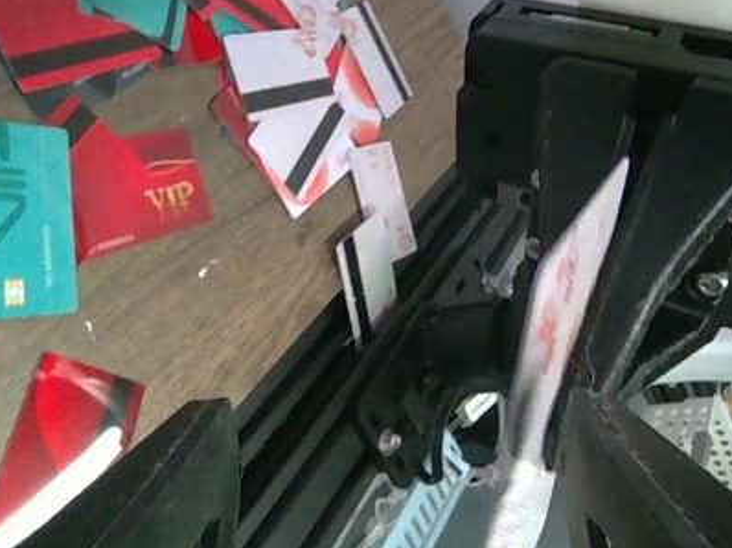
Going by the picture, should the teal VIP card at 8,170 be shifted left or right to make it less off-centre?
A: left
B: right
B
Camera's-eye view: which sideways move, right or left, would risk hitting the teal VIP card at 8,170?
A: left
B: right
A
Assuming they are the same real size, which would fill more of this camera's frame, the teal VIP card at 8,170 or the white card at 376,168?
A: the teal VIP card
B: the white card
A
